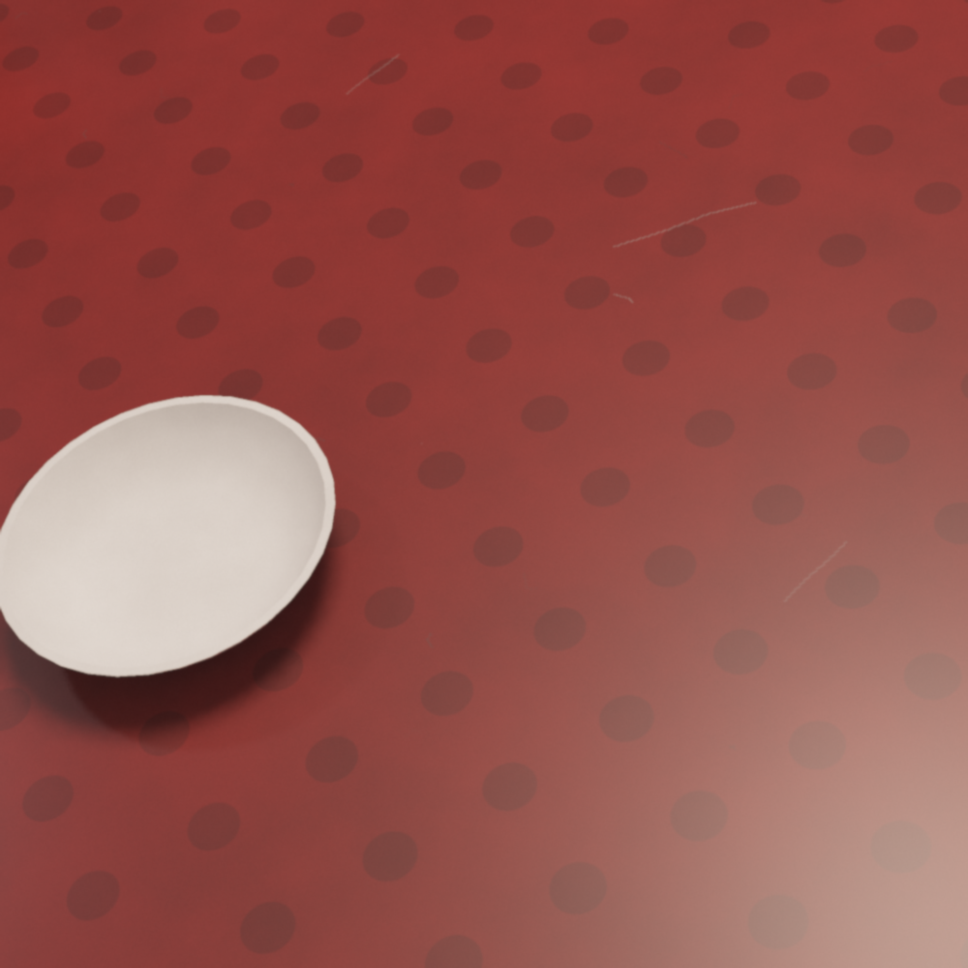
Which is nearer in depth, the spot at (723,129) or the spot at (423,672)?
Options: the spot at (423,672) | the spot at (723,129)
the spot at (423,672)

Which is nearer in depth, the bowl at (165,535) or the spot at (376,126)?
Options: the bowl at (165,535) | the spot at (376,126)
the bowl at (165,535)

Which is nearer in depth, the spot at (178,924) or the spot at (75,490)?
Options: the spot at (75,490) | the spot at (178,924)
the spot at (178,924)

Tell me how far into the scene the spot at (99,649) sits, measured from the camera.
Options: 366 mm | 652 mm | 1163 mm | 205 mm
652 mm

